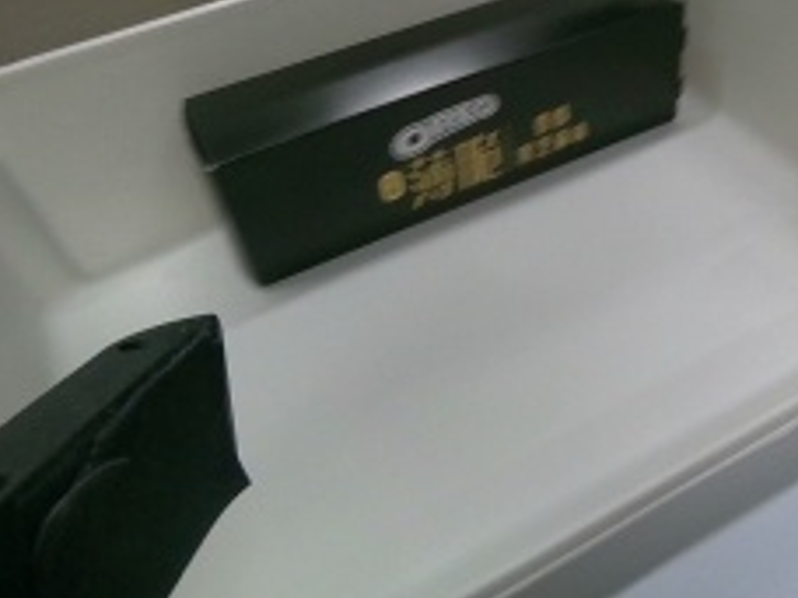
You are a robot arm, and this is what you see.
estimated depth of the white tray at (561, 354)	248 millimetres
true length of the black box at (362, 141)	182 millimetres
width across the black box at (362, 141)	69 millimetres
